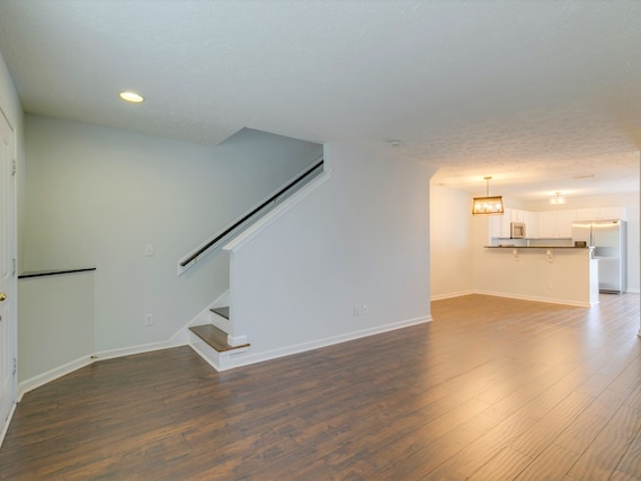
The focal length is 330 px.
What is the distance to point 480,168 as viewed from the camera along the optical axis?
5.27 meters

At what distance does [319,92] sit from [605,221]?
889cm

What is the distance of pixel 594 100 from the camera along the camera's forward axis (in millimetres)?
2780

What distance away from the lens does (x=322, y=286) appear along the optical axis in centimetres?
403

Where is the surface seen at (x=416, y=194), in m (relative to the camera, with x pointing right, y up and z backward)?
(1.47, 0.71, -5.11)

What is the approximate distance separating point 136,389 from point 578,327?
18.8 ft

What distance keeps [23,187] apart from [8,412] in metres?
1.90

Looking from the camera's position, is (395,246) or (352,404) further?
(395,246)

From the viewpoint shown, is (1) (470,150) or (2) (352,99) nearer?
(2) (352,99)

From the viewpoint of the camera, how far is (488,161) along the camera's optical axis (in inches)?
190

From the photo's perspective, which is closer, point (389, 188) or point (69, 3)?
point (69, 3)

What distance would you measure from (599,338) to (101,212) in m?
6.20

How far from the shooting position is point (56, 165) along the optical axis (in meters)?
3.28

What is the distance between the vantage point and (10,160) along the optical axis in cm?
242

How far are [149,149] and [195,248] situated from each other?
126 centimetres

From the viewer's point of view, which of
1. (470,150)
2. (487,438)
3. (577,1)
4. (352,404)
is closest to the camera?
(577,1)

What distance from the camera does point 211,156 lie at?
4.26 metres

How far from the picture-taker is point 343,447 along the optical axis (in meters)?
2.04

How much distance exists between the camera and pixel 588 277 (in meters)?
6.42

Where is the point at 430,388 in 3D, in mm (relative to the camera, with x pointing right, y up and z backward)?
(952, -1275, -2881)

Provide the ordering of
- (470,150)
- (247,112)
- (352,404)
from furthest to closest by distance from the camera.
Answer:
1. (470,150)
2. (247,112)
3. (352,404)

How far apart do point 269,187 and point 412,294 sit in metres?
2.69

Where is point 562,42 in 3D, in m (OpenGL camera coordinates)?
(1.42, 1.17, -1.97)
